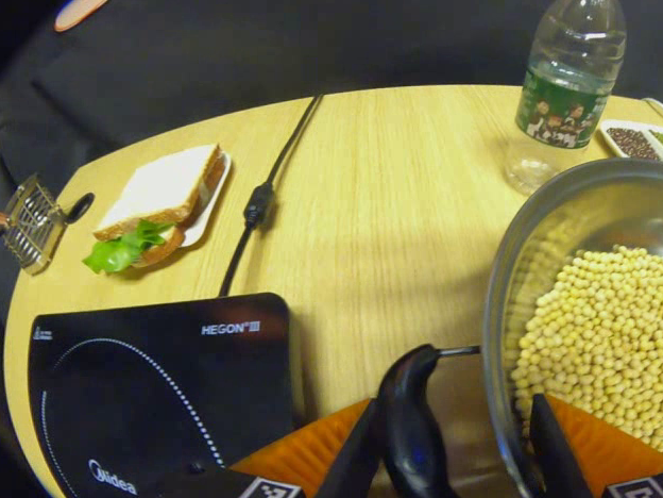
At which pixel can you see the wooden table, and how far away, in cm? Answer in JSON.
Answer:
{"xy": [401, 196], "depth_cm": 25.7}

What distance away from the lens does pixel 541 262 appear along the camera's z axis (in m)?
0.154

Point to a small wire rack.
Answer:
(29, 222)

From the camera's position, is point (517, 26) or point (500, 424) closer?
point (500, 424)

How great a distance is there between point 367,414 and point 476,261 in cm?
13.8

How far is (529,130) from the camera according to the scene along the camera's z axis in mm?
205

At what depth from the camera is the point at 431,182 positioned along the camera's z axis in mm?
263

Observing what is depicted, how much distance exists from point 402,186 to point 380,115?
0.456ft

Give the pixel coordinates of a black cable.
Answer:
(264, 192)

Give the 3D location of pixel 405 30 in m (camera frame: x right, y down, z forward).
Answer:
(0.067, -0.342, 0.373)

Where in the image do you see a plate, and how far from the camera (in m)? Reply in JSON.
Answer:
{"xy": [203, 216], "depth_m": 0.277}

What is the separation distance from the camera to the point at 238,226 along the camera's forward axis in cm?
27.0

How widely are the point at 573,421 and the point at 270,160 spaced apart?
32.7 centimetres

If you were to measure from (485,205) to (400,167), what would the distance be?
0.084 m

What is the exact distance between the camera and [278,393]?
5.56 inches

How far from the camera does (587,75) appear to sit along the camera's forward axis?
0.471ft

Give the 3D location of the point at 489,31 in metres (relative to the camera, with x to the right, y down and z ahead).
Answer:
(0.180, -0.353, 0.347)

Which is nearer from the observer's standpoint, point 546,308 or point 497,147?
point 546,308

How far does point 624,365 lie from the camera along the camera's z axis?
11.6 cm

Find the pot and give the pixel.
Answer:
(662,345)

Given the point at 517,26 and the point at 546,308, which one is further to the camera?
the point at 517,26

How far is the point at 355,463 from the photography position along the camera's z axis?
91 mm

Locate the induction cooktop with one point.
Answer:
[156,387]
